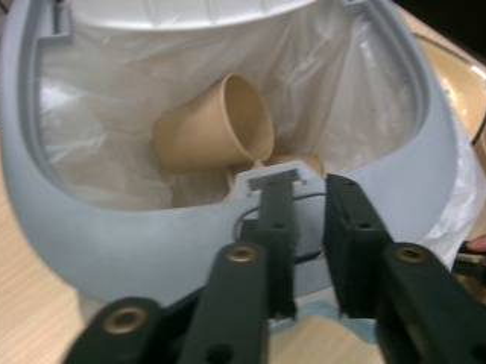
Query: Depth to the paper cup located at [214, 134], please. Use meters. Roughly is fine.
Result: Roughly 0.25 meters
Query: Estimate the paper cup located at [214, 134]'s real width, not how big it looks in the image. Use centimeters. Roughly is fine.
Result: Roughly 6 centimeters
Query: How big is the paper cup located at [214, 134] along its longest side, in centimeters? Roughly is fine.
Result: Roughly 10 centimeters
